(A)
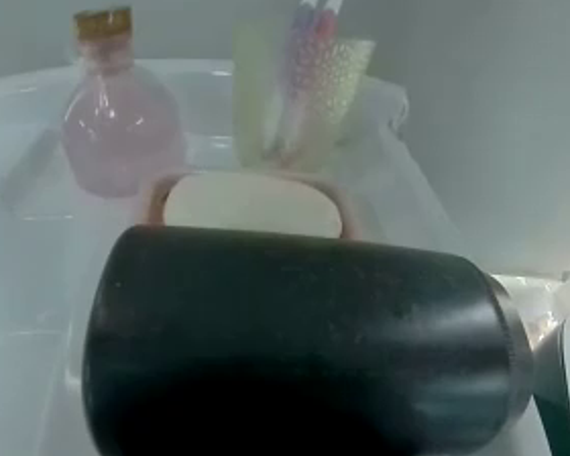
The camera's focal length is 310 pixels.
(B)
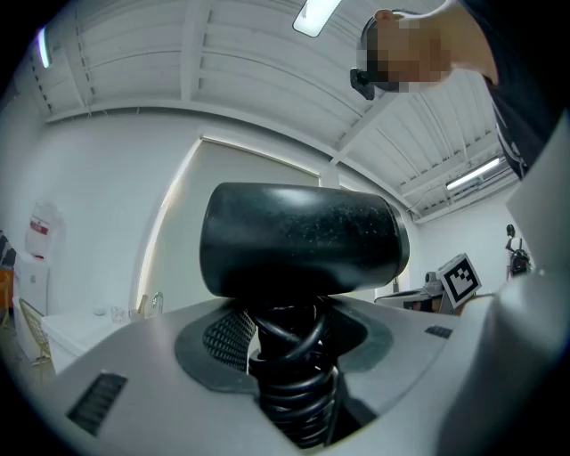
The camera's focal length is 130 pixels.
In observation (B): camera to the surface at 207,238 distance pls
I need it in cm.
About 6.9cm
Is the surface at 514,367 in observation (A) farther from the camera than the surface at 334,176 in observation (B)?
No
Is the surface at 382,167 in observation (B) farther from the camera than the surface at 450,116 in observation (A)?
Yes
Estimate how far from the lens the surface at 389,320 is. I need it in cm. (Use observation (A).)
About 7.6cm
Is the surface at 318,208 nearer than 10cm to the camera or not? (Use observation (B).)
Yes
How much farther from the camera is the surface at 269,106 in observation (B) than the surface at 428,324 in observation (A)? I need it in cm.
116.8cm
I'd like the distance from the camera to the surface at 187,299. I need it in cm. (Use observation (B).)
About 80.7cm
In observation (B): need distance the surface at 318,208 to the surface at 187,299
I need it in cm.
About 118.3cm
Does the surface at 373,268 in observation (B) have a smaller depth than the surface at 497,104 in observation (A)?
Yes
